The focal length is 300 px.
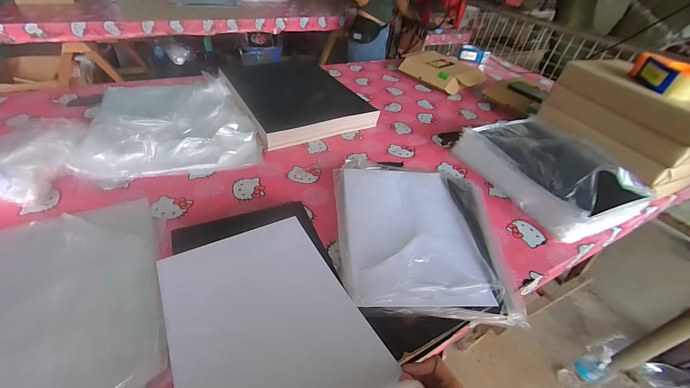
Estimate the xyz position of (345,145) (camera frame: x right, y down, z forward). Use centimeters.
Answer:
(0.2, -15.1, 95.1)

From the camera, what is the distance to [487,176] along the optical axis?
2.848 feet

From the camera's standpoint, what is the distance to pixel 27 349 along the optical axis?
0.434m

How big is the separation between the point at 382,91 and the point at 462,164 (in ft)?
1.880

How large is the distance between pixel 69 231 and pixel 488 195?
0.950 m

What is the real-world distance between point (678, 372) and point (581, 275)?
66.6 cm

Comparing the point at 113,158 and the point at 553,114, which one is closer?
the point at 113,158

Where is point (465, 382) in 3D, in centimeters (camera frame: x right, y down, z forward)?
(55.3, 87.0, 139.9)

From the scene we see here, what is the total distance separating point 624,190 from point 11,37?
273.9cm

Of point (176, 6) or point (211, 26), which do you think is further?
point (176, 6)

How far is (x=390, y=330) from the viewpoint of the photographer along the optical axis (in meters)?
0.523

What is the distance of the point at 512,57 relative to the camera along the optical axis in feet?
6.068

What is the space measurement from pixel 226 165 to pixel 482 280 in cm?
66.1

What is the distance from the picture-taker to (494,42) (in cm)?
199.4

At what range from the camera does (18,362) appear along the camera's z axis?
42.1 centimetres

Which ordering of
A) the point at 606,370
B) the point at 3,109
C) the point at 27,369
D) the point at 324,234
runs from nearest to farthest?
the point at 27,369 → the point at 324,234 → the point at 3,109 → the point at 606,370

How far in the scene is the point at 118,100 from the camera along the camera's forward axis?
103.1 cm

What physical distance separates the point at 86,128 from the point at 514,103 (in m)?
1.417

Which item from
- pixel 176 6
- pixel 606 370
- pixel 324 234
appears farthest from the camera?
pixel 176 6

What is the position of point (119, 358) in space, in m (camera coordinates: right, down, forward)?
(-0.327, 0.237, 0.439)

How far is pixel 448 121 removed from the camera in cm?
113.6

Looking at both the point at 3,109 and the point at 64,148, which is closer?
the point at 64,148

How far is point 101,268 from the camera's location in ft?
1.787
